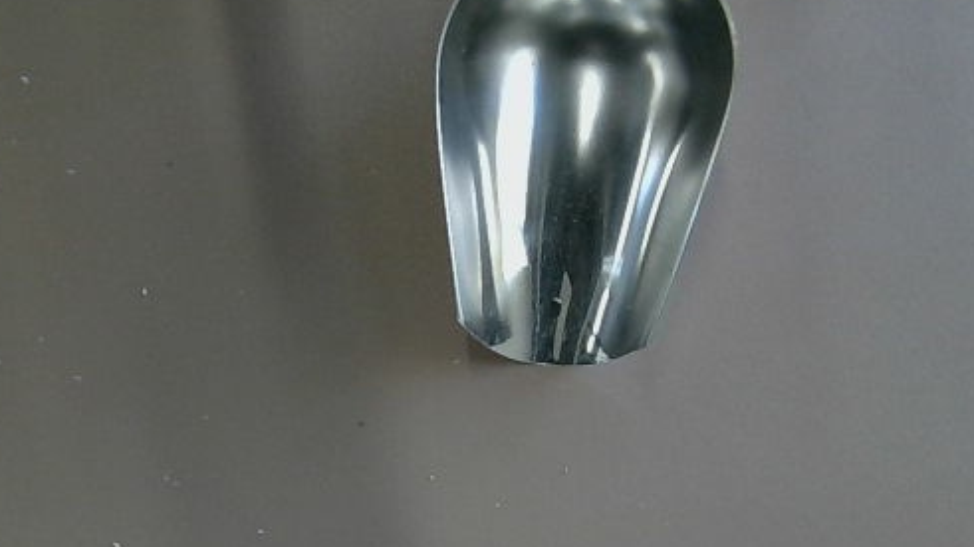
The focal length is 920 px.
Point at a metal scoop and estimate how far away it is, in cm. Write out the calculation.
Pixel: (586, 54)
Opposite edges: (439, 135), (719, 135)
Size in pixels = 719 − 439 = 280 px
True size ≈ 9.3 cm
Depth = focal length × true size ÷ size in pixels = 920 × 9.3 ÷ 280 = 30.6 cm
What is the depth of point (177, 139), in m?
0.35
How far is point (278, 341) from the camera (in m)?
0.35
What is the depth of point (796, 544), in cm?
33.9
